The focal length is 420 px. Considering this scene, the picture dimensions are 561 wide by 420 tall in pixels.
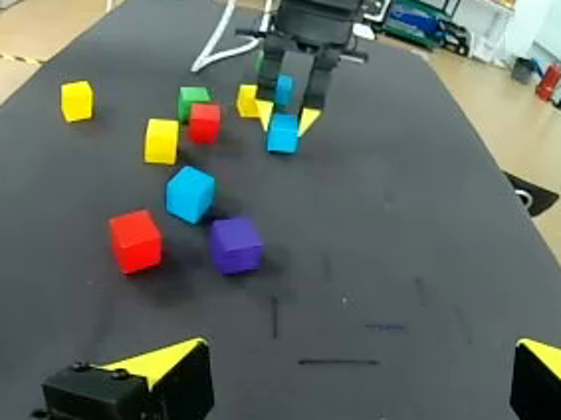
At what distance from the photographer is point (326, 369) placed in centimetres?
26.9

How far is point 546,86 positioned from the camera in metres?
3.742

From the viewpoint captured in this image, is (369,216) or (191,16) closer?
(369,216)

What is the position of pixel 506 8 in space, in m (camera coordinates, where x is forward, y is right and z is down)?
(3.696, 2.349, -2.229)

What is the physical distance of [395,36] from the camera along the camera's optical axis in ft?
12.212

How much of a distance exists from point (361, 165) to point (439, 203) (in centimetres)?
9.8

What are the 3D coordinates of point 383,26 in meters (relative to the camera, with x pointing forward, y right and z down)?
(3.665, 0.924, -1.766)

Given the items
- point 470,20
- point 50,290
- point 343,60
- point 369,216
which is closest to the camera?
point 50,290

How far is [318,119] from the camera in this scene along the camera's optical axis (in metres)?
0.528

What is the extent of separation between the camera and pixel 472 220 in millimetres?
430

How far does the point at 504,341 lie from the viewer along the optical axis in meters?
0.308

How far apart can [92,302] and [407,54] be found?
2.728ft

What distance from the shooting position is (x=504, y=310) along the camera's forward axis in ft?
1.100

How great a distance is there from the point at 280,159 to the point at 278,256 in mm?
138

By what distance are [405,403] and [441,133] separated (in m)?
0.437

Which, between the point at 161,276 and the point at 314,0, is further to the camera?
the point at 314,0

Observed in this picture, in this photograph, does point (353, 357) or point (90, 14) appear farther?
point (90, 14)

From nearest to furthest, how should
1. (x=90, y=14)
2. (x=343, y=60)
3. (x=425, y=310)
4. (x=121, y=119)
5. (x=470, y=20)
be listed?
(x=425, y=310), (x=121, y=119), (x=343, y=60), (x=90, y=14), (x=470, y=20)

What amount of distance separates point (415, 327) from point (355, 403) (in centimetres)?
8.7

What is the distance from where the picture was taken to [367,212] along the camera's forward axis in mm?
406

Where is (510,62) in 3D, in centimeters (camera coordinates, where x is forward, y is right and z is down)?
(414.7, 261.2, -175.8)

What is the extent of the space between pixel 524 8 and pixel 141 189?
4.994 metres

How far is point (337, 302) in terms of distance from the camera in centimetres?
31.6
